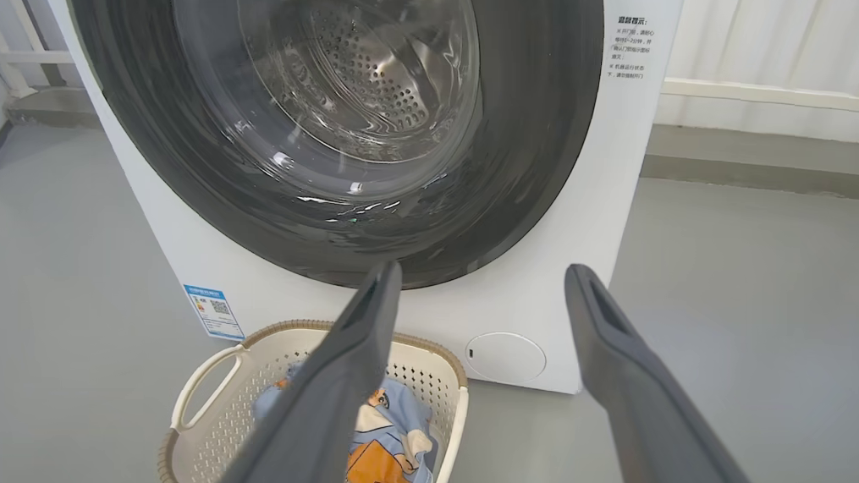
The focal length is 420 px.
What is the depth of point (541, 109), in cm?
31.6
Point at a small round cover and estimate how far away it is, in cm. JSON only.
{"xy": [505, 354], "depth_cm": 53.0}
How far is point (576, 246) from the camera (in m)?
0.420
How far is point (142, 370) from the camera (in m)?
0.602
